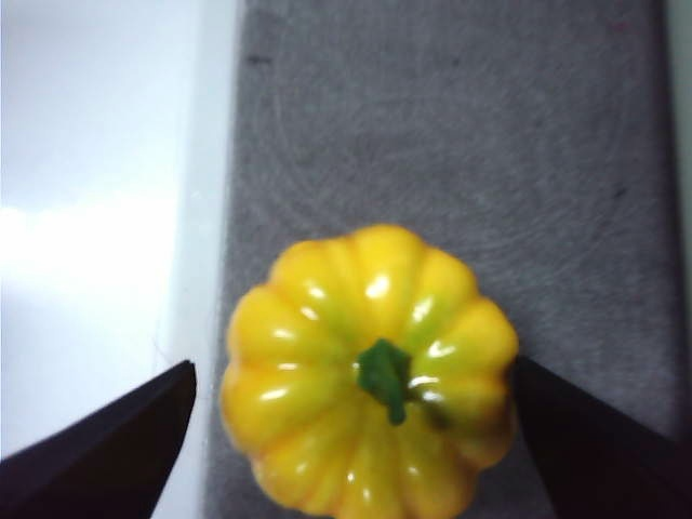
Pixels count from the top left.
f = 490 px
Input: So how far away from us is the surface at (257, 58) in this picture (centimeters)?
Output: 18.7cm, roughly.
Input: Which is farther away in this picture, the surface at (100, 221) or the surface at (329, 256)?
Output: It would be the surface at (100, 221).
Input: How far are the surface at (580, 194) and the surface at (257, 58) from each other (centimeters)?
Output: Roughly 13.1cm.
